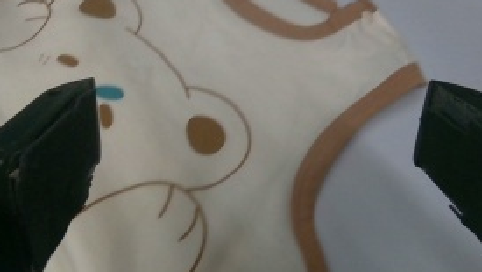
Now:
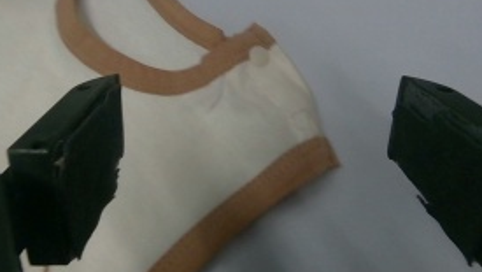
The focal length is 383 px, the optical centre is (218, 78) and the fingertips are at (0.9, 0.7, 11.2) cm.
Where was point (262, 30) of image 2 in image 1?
[368, 0]
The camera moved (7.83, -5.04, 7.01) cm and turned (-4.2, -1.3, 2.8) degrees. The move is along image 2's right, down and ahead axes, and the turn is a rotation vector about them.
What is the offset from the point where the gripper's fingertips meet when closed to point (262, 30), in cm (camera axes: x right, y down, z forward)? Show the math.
Match in image 1: (368, 0)
Lens distortion: small
Without the rotation = (368, 0) rotated by (4.2, 1.3, -2.8) degrees = (376, -38)
Disparity in x = 376 - 262 = 114 px
Pixels from centre = 376 - 218 = 158 px
Depth = (focal length × move right - pixels from centre × move ahead) / disparity = (383 × 7.83 - 158 × 7.01) / 114 = (2998.89 - 1107.58) / 114 = 1891.31 / 114 = 16.6 cm
Right of the camera = (x - centre x) × depth / focal length = (262 - 218) × 16.6 / 383 = 1.9 cm
Down from the camera = (y - centre y) × depth / focal length = (30 - 78) × 16.6 / 383 = -2.1 cm
From the fingertips = (right, down, depth) - fingertips = (1.9, -2.1, 16.6) - (0.9, 0.7, 11.2) = (1.0, -2.8, 5.4) cm
Is that point where the fingertips would close? no
